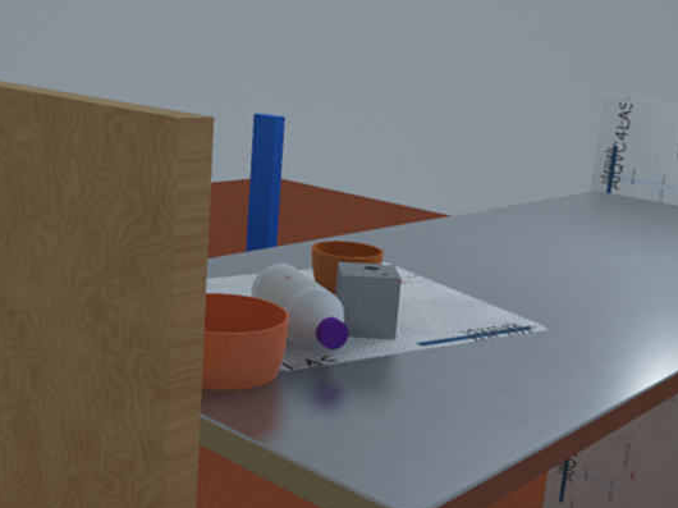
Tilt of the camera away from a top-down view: 77°
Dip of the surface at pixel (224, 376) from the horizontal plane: 79°
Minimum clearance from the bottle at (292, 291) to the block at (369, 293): 0.011 m
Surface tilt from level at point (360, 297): 90°
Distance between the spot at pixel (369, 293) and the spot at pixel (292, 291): 0.092 m
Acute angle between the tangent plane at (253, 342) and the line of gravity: 1°
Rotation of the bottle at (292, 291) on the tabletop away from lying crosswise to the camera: 65°
